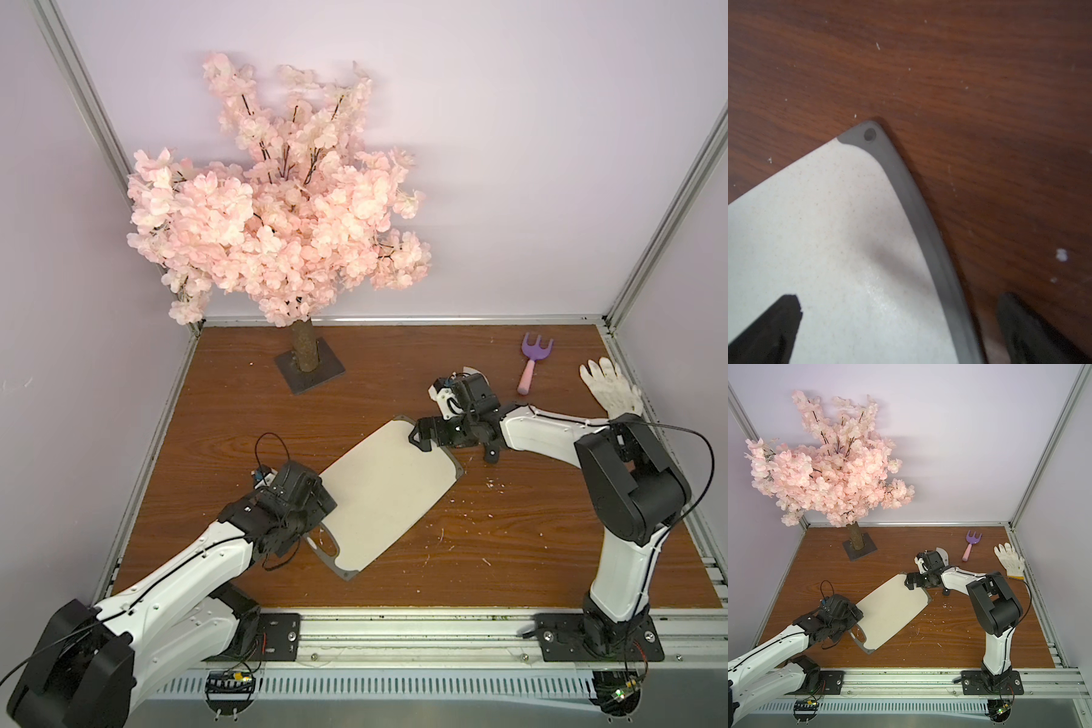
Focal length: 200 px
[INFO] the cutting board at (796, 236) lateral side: left
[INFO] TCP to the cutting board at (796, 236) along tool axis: 0.058 metres
